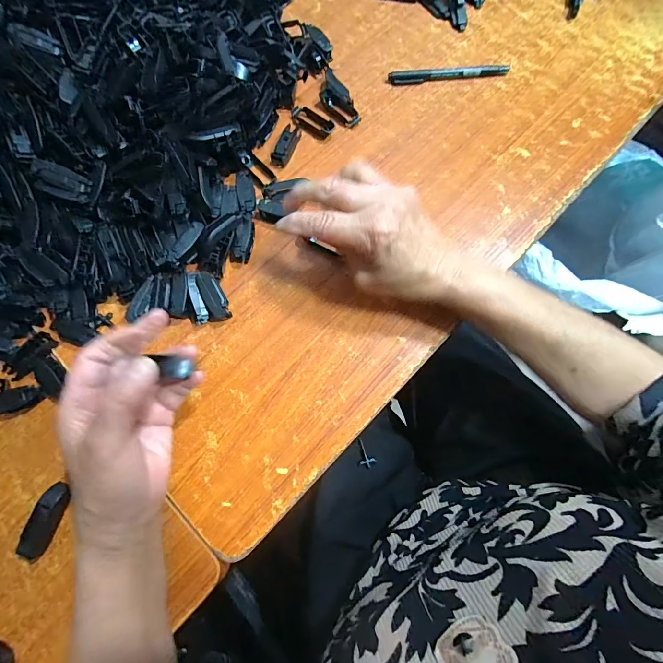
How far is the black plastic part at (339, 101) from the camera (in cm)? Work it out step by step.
Opposite edges: (323, 79), (358, 122)
Actual size across the view ~ 6.4 cm
Apparent size = sqrt((358 - 323)**2 + (122 - 79)**2) = 55 px
Focal length ~ 360 px
Depth = focal length * actual size / apparent size = 360 * 6.4 / 55 = 41.9 cm
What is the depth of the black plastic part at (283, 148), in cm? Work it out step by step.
Opposite edges: (295, 125), (275, 166)
Actual size across the view ~ 4.9 cm
Apparent size = sqrt((295 - 275)**2 + (166 - 125)**2) = 46 px
Depth = focal length * actual size / apparent size = 360 * 4.9 / 46 = 38.3 cm
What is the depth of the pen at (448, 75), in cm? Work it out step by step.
Opposite edges: (387, 78), (509, 71)
Actual size across the view ~ 14.3 cm
Apparent size = sqrt((509 - 387)**2 + (78 - 71)**2) = 122 px
Depth = focal length * actual size / apparent size = 360 * 14.3 / 122 = 42.2 cm
